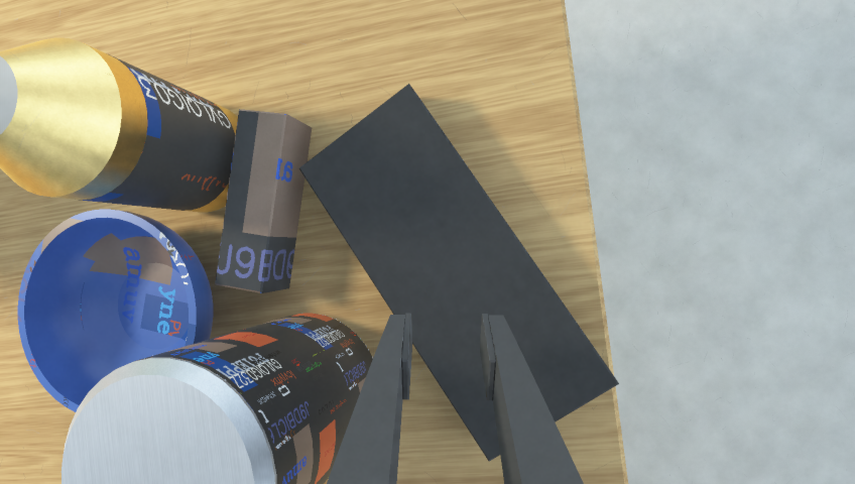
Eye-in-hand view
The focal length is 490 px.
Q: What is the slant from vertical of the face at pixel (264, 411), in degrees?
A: 0
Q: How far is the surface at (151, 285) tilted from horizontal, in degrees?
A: 0
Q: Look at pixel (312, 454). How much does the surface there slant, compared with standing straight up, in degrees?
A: 0
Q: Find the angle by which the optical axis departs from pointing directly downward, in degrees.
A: 12
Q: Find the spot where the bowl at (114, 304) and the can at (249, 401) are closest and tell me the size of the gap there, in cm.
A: 1.1
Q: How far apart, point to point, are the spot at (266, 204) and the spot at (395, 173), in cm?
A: 6.2
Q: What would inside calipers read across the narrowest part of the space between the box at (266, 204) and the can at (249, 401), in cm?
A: 1.4
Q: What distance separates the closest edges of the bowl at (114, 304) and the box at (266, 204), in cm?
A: 0.5
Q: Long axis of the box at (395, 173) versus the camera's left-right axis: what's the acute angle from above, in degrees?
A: 56
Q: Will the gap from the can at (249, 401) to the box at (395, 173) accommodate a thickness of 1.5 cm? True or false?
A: true
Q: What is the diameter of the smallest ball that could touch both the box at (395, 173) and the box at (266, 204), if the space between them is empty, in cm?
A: 0.6
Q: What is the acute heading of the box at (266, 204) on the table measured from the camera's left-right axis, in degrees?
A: 82
